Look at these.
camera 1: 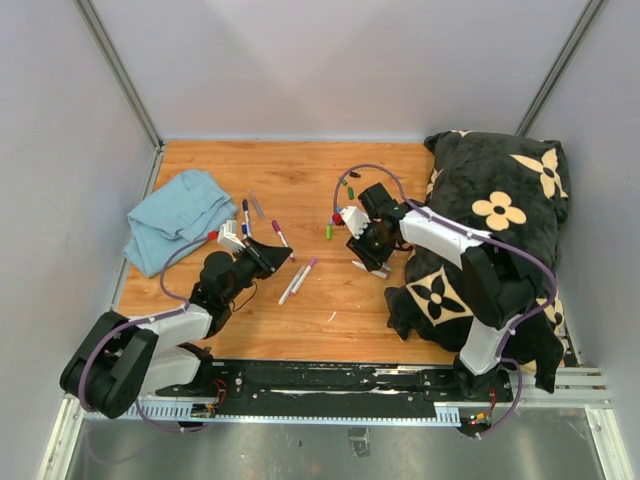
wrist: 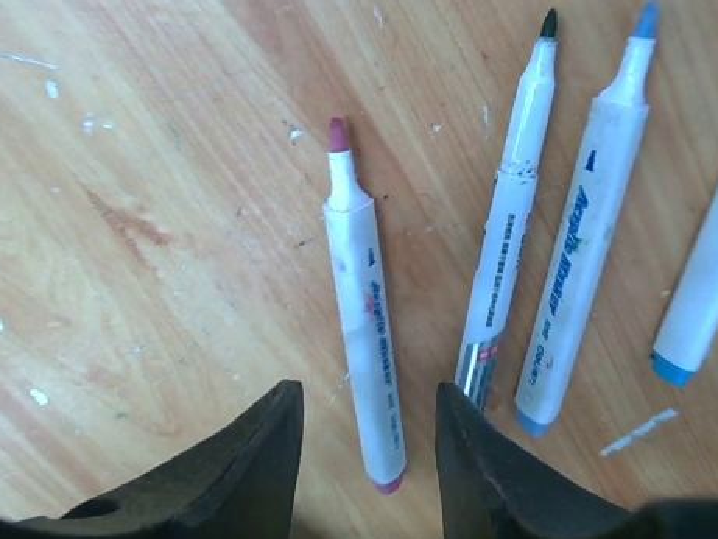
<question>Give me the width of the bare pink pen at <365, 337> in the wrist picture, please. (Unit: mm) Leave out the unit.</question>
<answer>13</answer>
